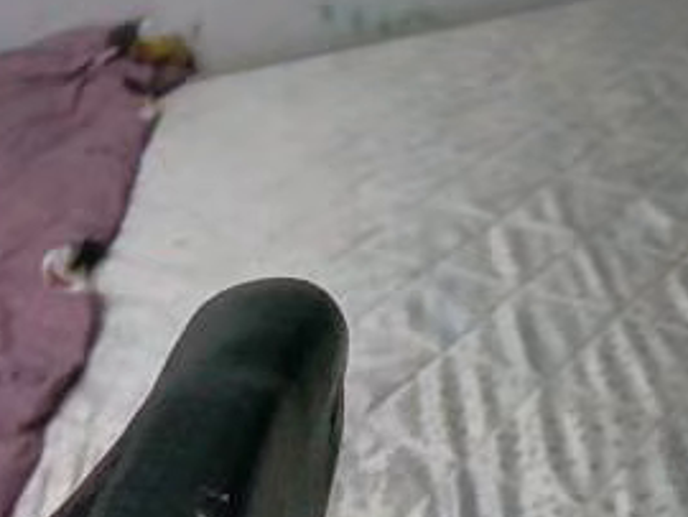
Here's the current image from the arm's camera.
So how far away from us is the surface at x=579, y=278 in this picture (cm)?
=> around 85.1cm
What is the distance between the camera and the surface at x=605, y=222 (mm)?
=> around 920mm
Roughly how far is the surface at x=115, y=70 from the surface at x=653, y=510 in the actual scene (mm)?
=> around 1068mm
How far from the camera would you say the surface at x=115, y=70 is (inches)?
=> around 57.7in
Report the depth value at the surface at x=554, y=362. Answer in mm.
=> around 759mm
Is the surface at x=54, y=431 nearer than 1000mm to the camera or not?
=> yes
